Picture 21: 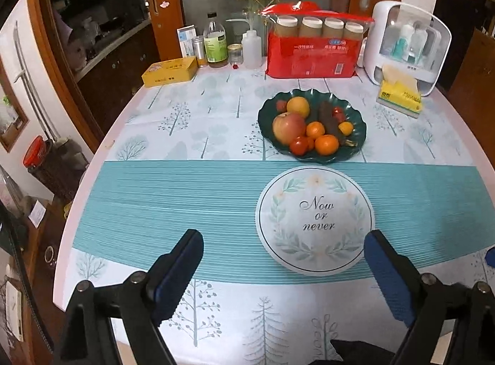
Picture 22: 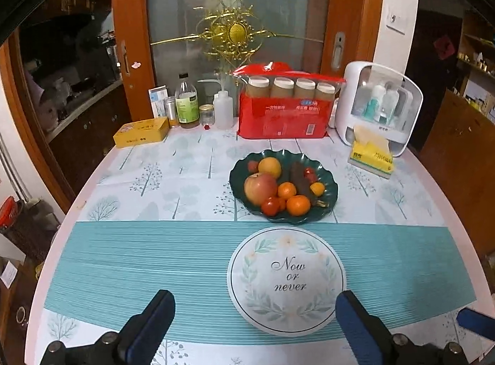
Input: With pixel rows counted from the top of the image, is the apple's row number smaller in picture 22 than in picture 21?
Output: no
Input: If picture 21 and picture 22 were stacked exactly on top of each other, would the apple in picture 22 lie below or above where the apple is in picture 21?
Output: below
